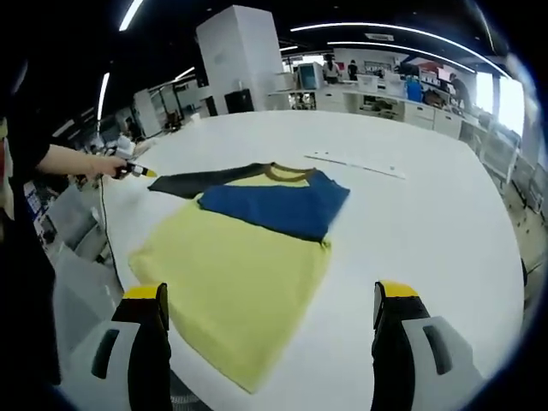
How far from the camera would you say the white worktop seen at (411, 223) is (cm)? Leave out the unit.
26.3
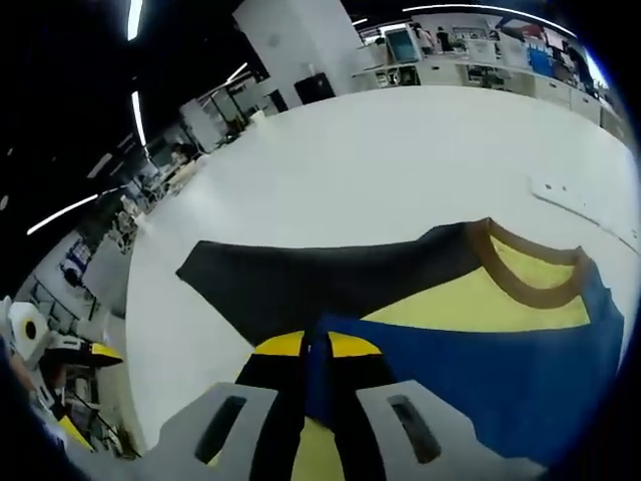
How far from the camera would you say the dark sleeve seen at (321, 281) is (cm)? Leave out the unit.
19.3
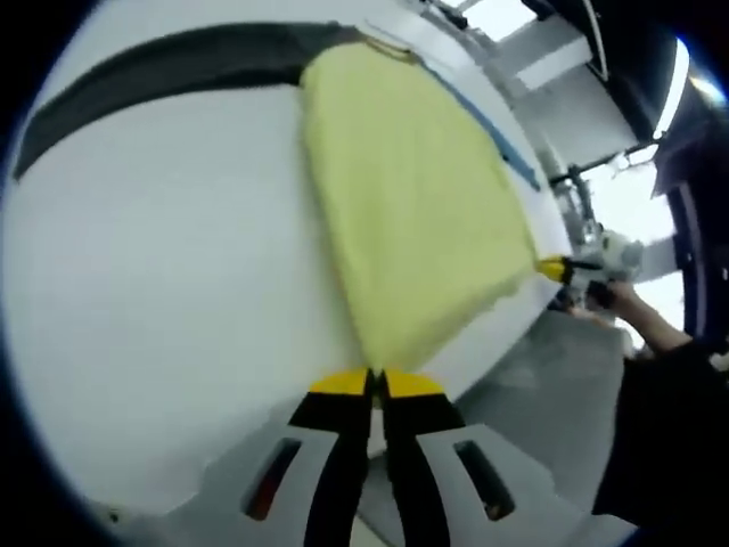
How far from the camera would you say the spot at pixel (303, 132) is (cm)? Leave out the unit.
15.2
